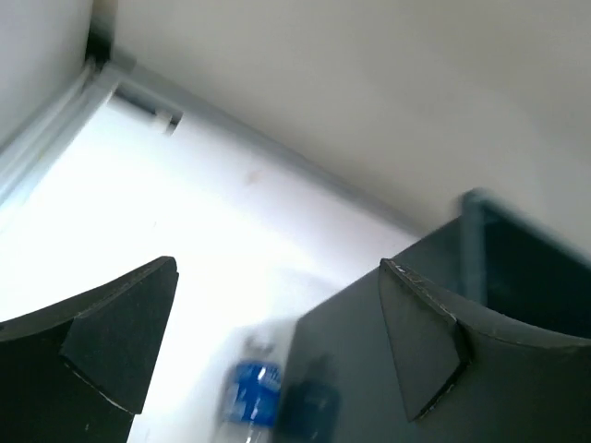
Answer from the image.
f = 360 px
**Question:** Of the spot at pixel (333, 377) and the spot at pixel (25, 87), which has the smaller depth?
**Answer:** Should be the spot at pixel (333, 377).

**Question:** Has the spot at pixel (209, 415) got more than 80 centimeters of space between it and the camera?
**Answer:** No

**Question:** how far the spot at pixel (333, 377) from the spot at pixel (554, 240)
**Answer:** Around 25.2 centimeters, point to point.

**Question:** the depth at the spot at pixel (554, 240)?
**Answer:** Somewhere near 33.4 centimeters.

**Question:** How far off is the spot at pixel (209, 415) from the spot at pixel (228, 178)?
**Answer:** About 34.7 centimeters.

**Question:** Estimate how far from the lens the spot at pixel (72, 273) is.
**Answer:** Maybe 44.0 centimeters.

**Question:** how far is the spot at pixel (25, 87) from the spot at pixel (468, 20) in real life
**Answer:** It comes to 59.1 centimeters.

